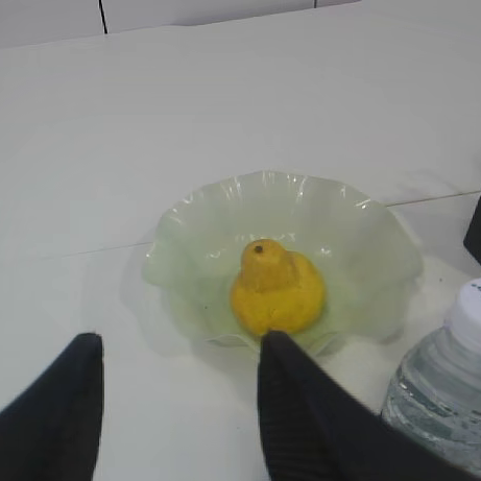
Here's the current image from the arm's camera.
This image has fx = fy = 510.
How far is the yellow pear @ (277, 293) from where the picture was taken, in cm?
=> Depth: 38.3 centimetres.
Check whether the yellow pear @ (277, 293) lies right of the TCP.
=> yes
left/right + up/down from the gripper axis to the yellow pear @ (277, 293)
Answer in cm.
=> The gripper should go 7.6 centimetres to the right and 10.6 centimetres down.
